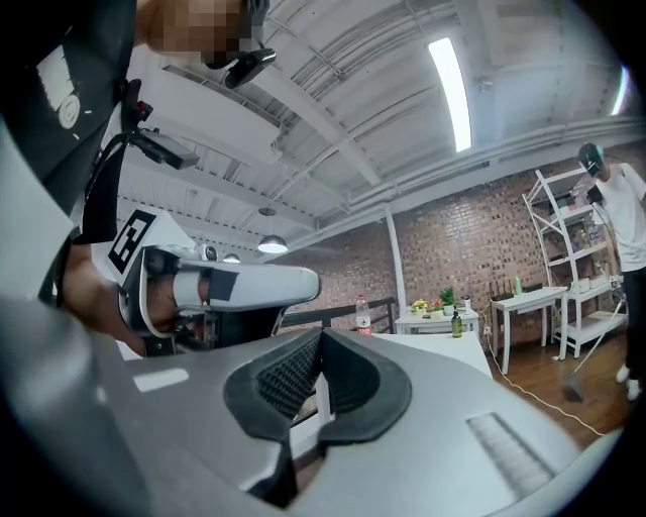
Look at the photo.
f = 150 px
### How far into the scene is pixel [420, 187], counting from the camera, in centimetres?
About 164.8 centimetres from the camera.

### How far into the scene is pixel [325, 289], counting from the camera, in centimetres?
About 262.5 centimetres from the camera.

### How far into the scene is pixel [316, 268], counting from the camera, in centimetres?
About 285.1 centimetres from the camera.

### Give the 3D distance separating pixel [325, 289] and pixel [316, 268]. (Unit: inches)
I get 17.8 inches.

